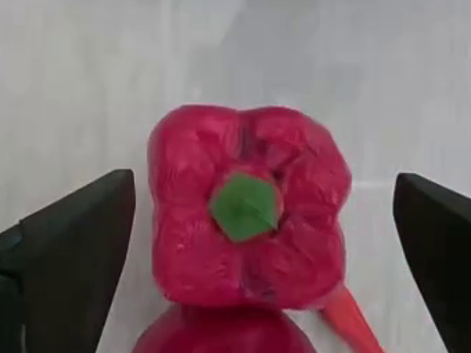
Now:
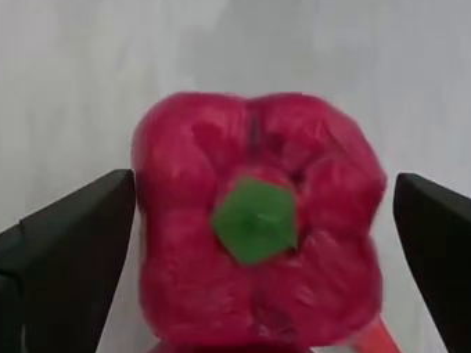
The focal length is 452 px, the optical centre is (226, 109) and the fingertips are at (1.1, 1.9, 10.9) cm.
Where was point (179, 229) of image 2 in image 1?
[183, 212]
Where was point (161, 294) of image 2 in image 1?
[169, 263]
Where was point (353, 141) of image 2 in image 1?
[324, 146]
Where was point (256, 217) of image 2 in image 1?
[244, 204]
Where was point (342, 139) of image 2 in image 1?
[315, 144]
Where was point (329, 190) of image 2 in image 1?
[302, 184]
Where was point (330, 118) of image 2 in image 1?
[306, 127]
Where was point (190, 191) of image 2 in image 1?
[193, 183]
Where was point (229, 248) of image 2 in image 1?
[223, 228]
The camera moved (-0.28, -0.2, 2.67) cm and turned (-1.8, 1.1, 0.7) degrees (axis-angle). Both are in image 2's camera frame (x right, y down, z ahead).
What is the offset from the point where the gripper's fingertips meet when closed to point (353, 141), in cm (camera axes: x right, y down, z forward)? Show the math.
In image 1: (324, 146)
Lens distortion: small
With the camera's turn undone = (324, 146) rotated by (1.8, -1.1, -0.7) degrees = (315, 130)
Disparity in x = 315 - 353 = -38 px
Pixels from centre = 315 - 226 = 89 px
Depth = (focal length * move right - pixels from centre * move ahead) / disparity = (452 * (-0.28) - 89 * 2.67) / (-38) = (-126.56 - 237.63) / (-38) = -364.19 / (-38) = 9.6 cm
Right of the camera = (x - centre x) * depth / focal length = (353 - 226) * 9.6 / 452 = 2.7 cm
Down from the camera = (y - centre y) * depth / focal length = (141 - 109) * 9.6 / 452 = 0.7 cm
From the fingertips = (right, down, depth) - fingertips = (2.7, 0.7, 9.6) - (1.1, 1.9, 10.9) = (1.6, -1.2, -1.3) cm
Between the fingers? maybe
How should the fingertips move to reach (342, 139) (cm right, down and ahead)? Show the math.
In image 1: (315, 144)
Lens distortion: small
With the camera's turn undone = (315, 144) rotated by (1.8, -1.1, -0.7) degrees = (306, 129)
Disparity in x = 306 - 342 = -36 px
Pixels from centre = 306 - 226 = 80 px
Depth = (focal length * move right - pixels from centre * move ahead) / disparity = (452 * (-0.28) - 80 * 2.67) / (-36) = (-126.56 - 213.6) / (-36) = -340.16 / (-36) = 9.4 cm
Right of the camera = (x - centre x) * depth / focal length = (342 - 226) * 9.4 / 452 = 2.4 cm
Down from the camera = (y - centre y) * depth / focal length = (139 - 109) * 9.4 / 452 = 0.6 cm
From the fingertips = (right, down, depth) - fingertips = (2.4, 0.6, 9.4) - (1.1, 1.9, 10.9) = (1.3, -1.3, -1.5) cm
Between the fingers? maybe
